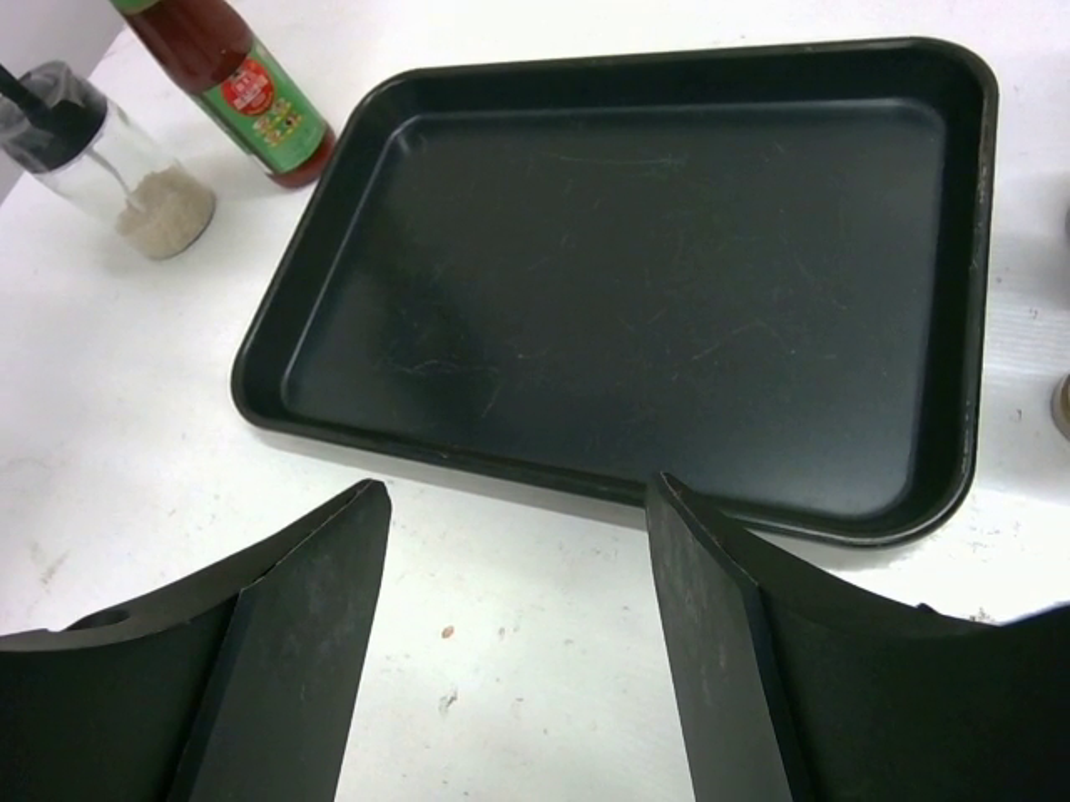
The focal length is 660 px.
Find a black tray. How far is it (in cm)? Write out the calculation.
Location: (585, 274)
Opposite edges: (286, 254), (983, 298)
Size in the image = √((983 − 286)² + (298 − 254)²) = 698 px
True size ≈ 33.8 cm
Distance = focal length × true size / size in the image = 660 × 33.8 / 698 = 32.0 cm
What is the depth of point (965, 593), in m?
0.228
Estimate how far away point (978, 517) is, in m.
0.236
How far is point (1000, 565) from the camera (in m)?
0.228
